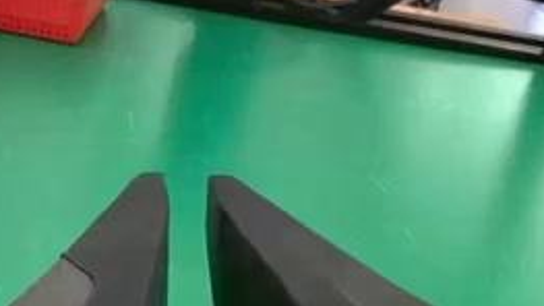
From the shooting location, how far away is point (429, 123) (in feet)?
1.884

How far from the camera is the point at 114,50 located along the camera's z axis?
0.573m

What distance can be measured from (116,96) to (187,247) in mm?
180

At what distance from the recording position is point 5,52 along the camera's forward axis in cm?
52.0

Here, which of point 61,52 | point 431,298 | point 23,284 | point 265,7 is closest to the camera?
point 23,284

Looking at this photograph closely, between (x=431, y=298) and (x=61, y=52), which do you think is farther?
(x=61, y=52)

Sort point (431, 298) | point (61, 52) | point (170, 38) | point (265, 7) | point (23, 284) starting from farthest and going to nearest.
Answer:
1. point (265, 7)
2. point (170, 38)
3. point (61, 52)
4. point (431, 298)
5. point (23, 284)

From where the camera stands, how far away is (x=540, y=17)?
0.938 meters

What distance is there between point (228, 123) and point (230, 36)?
189 millimetres

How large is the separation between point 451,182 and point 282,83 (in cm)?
16.4

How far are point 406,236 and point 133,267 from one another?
0.360 m

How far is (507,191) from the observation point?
49.8 centimetres

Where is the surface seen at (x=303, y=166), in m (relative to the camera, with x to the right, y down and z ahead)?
(0.018, 0.008, 0.467)

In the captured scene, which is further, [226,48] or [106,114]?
[226,48]

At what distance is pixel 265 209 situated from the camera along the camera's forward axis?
0.093 m

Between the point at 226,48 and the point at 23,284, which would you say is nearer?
the point at 23,284

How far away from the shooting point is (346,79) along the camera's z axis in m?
0.621

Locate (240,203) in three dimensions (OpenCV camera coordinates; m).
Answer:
(-0.005, 0.007, 0.094)

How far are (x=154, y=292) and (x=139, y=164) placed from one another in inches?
14.10

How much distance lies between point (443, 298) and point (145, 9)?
43.7cm

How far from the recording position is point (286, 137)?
498mm

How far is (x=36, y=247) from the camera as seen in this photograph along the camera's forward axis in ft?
1.079

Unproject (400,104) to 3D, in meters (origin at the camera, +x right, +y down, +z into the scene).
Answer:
(0.103, -0.042, 0.593)
